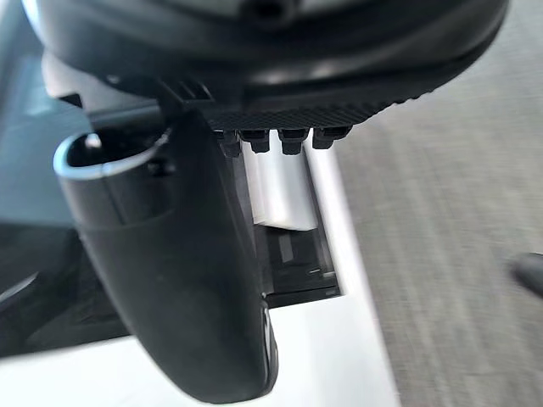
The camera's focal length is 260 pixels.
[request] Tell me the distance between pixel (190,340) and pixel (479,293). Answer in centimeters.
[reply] 64.8
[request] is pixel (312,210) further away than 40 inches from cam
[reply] no
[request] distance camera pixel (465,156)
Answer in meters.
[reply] 0.586
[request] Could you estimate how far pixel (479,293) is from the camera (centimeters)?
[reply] 51.9
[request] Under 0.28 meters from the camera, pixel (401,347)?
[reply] no
